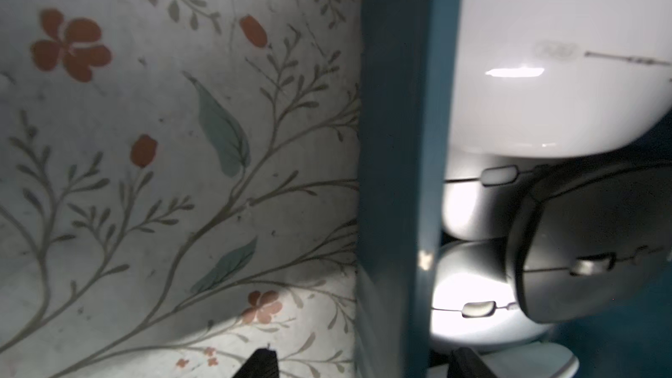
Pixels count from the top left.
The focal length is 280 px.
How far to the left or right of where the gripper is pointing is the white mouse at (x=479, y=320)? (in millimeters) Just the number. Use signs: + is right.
+54
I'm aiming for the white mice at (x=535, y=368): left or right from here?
right
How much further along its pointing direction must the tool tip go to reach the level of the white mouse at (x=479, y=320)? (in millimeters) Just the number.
29
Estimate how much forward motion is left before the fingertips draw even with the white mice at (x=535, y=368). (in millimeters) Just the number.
20
